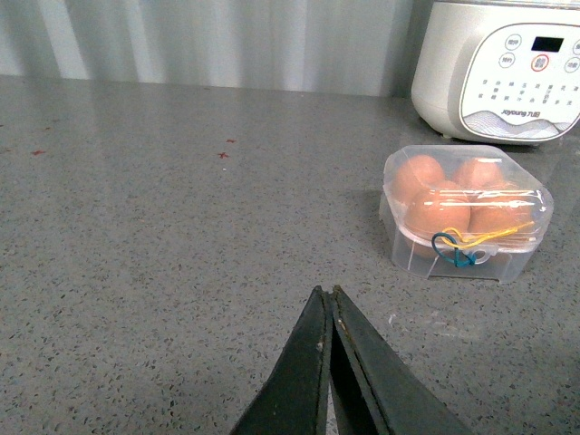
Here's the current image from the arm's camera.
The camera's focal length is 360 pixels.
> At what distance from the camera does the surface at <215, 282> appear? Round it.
24 centimeters.
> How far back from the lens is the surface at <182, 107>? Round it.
58 centimeters.
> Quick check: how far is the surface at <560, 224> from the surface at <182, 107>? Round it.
52 centimeters.
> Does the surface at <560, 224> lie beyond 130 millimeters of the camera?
Yep.
